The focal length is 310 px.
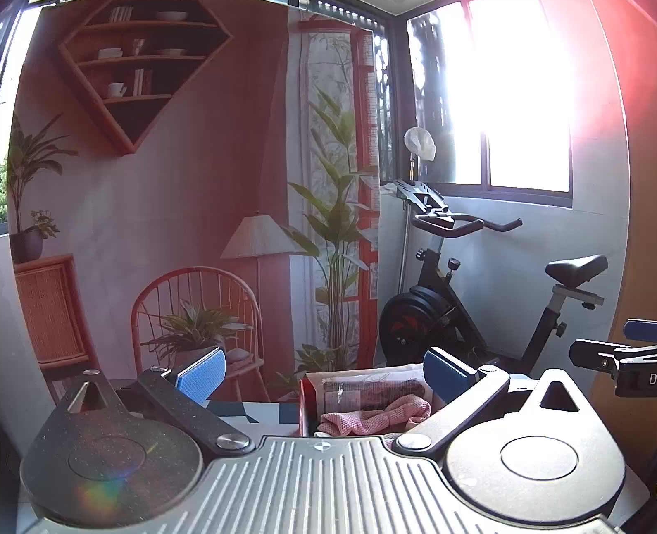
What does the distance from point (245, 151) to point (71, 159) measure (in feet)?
1.71

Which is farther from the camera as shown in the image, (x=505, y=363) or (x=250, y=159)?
(x=505, y=363)

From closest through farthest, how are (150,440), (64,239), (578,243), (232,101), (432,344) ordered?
1. (150,440)
2. (64,239)
3. (232,101)
4. (578,243)
5. (432,344)

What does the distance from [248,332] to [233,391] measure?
221 mm

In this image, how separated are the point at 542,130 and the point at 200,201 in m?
1.56

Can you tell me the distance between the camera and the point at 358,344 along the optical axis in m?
1.24

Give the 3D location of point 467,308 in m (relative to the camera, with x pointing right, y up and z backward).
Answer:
(0.733, -0.211, -1.496)

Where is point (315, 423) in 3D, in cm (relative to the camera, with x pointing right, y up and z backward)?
(-2.5, -32.4, -58.1)

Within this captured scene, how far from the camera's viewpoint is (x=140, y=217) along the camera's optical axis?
71.6 centimetres

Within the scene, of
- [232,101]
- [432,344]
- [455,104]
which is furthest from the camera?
[455,104]

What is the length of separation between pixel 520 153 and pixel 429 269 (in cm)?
80.7

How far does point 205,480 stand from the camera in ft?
0.15

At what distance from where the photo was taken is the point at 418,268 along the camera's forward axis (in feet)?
5.50

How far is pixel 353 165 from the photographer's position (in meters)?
1.08

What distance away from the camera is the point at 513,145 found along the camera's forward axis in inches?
51.80

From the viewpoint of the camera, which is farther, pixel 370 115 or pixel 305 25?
pixel 370 115

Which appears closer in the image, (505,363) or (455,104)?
(505,363)

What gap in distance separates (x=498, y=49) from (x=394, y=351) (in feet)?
6.03

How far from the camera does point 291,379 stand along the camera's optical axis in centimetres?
109.4

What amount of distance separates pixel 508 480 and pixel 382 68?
226.5 centimetres

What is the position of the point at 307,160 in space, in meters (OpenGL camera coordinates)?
(-0.069, 0.352, -0.973)

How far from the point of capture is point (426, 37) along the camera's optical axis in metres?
1.58

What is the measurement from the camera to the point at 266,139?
881 mm
